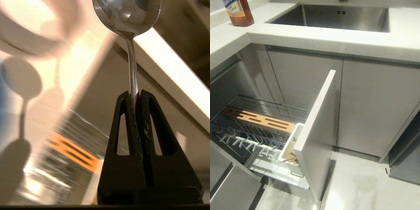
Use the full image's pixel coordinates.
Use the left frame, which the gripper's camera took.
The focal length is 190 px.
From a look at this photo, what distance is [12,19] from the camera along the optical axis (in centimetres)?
26.3

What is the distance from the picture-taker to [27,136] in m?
0.23

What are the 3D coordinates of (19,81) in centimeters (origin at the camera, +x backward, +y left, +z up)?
(-24.2, 10.5, 2.9)

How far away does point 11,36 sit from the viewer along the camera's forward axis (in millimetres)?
255

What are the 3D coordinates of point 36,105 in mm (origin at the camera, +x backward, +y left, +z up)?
(-243, 85, -1)

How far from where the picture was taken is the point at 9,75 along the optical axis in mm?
238

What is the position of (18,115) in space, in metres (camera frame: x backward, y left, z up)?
(-0.227, 0.101, -0.012)

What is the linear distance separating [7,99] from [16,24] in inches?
4.24

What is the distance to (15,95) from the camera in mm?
234

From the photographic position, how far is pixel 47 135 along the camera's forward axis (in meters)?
0.24

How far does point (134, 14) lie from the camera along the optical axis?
0.14 meters

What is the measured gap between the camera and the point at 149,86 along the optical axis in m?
0.53

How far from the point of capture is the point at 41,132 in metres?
0.23
